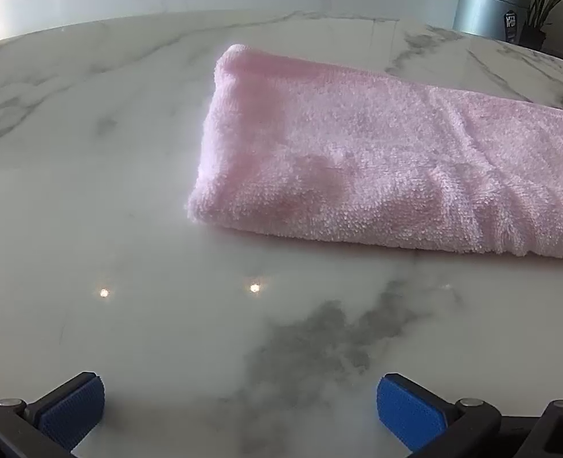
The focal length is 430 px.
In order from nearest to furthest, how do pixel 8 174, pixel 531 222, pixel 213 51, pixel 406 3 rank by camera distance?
pixel 531 222 < pixel 8 174 < pixel 213 51 < pixel 406 3

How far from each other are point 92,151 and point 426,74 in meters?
0.28

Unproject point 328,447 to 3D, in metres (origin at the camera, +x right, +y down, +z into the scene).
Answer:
(0.017, 0.071, 0.128)

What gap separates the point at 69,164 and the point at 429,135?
20.8 centimetres

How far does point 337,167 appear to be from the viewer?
19.3cm

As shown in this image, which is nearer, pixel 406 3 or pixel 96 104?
pixel 96 104

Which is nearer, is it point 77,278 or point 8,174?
point 77,278

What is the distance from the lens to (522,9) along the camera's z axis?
1.07m

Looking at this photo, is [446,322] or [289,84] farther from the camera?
[289,84]

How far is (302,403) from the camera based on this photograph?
0.455 ft

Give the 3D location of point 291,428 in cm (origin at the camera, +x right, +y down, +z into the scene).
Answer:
(0.4, 6.6, 13.2)

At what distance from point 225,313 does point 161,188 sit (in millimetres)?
83

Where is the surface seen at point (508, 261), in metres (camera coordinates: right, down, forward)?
(0.116, 0.013, 0.197)

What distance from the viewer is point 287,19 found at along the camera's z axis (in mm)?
426

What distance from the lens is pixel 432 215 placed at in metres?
0.18

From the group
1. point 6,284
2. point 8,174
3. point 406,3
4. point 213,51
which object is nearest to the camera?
point 6,284

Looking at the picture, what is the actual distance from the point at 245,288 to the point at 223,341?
0.086 feet

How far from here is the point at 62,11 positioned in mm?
1161

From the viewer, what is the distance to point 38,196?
0.20 m

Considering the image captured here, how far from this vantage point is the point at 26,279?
16.6 cm

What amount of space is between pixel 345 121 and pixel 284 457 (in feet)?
0.57

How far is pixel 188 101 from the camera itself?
28.0cm

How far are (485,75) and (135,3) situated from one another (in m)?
1.21
